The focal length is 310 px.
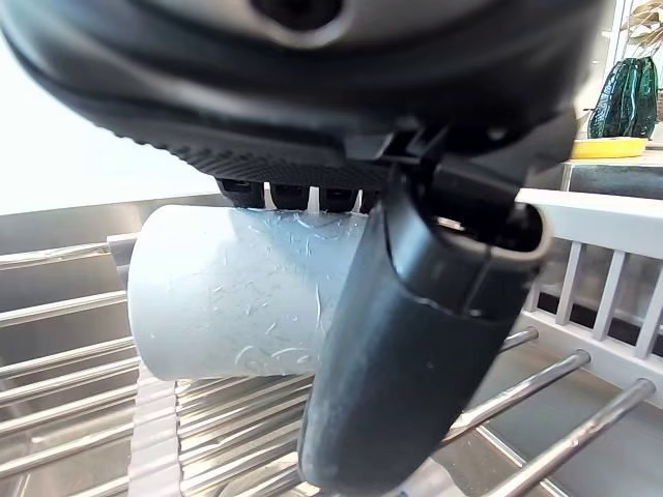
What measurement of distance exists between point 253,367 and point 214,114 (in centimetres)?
8.9

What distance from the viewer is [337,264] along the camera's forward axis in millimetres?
107

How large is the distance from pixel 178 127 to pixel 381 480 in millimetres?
88

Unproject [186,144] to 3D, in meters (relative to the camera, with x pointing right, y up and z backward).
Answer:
(-0.031, 0.023, -0.062)

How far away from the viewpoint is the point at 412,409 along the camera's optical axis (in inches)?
2.59

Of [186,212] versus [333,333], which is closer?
[333,333]

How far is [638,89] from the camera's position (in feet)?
2.58

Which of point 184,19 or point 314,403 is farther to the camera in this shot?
point 314,403

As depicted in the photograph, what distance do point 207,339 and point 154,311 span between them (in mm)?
19

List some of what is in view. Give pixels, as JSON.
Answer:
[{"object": "pale cup", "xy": [227, 294]}]

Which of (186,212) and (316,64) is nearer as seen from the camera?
(316,64)

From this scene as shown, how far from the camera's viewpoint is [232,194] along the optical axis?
0.371ft

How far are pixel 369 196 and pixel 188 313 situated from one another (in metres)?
0.07

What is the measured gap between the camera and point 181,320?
0.11 metres

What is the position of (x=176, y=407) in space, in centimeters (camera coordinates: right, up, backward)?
(-8.1, -7.0, -15.2)

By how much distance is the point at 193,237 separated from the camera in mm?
111

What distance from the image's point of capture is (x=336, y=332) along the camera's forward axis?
0.07 meters

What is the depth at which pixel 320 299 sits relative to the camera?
10.5cm
